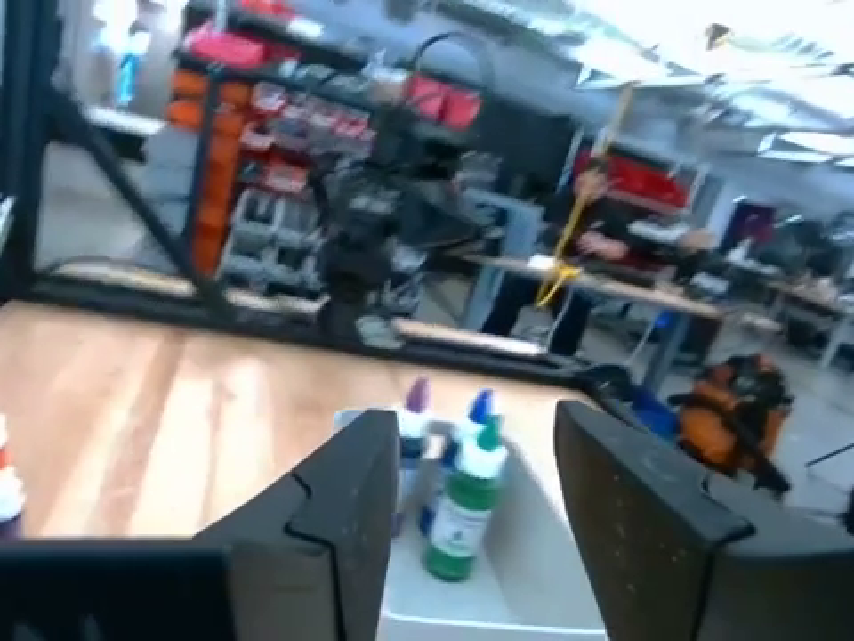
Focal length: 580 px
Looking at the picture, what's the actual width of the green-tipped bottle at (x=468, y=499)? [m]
0.033
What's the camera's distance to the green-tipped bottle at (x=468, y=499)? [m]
0.370
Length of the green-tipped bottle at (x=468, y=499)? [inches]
4.5
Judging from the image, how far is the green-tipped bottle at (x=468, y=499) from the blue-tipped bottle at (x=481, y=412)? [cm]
6.0
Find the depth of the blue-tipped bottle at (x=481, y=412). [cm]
39.8
